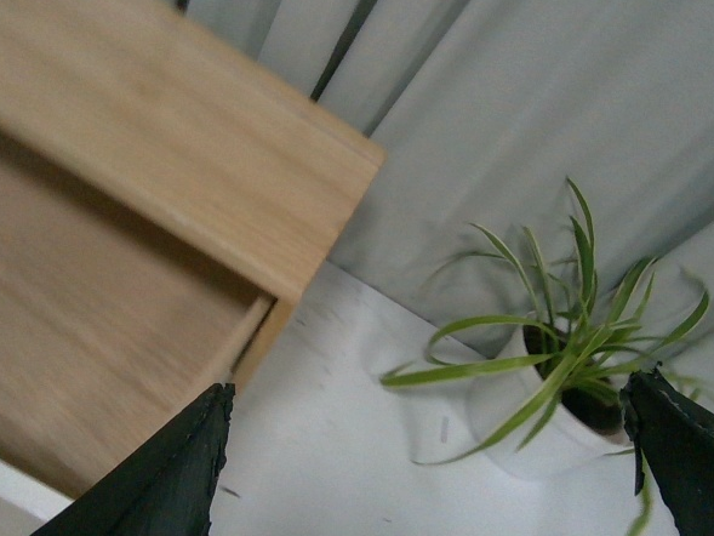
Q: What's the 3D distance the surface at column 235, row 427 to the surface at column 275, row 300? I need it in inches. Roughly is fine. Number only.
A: 8
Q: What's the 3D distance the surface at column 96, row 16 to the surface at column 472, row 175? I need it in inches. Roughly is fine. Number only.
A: 15
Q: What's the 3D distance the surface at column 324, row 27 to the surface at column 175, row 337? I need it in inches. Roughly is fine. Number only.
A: 13
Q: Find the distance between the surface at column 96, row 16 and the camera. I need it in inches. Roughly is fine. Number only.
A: 15
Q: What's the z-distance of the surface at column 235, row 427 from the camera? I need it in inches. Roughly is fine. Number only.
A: 17
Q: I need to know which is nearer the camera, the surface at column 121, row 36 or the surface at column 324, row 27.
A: surface at column 121, row 36
